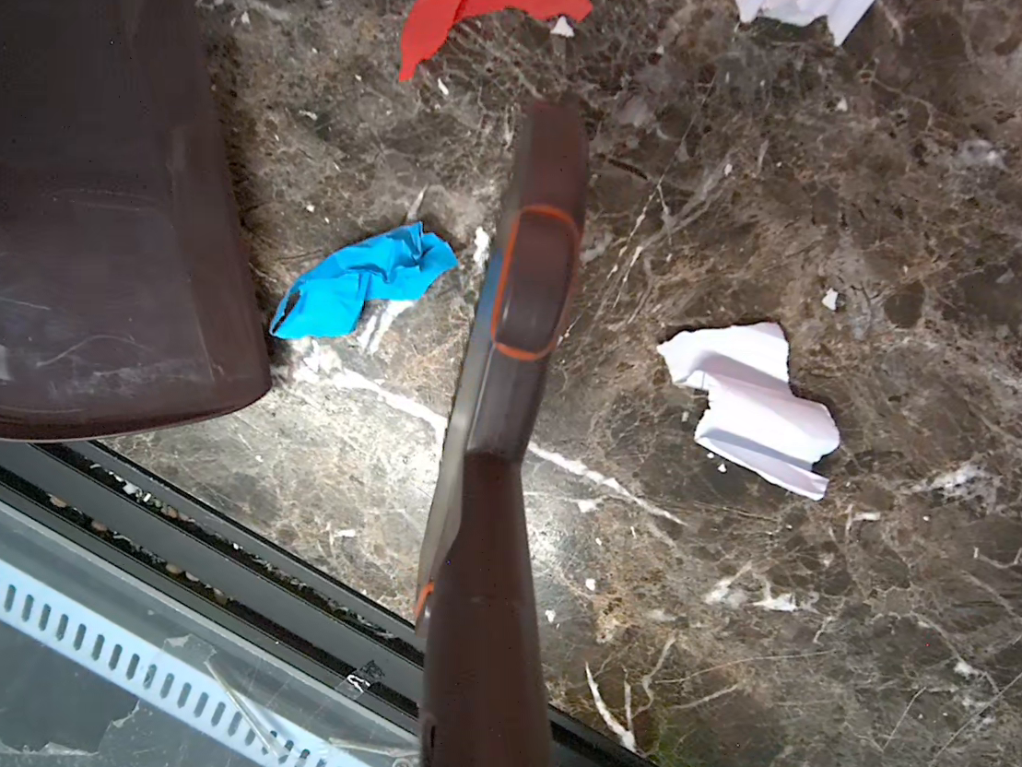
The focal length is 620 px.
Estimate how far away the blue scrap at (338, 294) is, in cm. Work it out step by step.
Physical span ~ 8.9 cm
Edges: (269, 330), (445, 241)
Span in the image = sqrt((445 - 269)**2 + (330 - 241)**2) = 197 px
Distance from the camera = focal length * physical span / span in the image = 620 * 8.9 / 197 = 28.0 cm
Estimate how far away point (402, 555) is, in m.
0.319
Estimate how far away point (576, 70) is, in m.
0.245
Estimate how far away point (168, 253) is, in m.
0.260
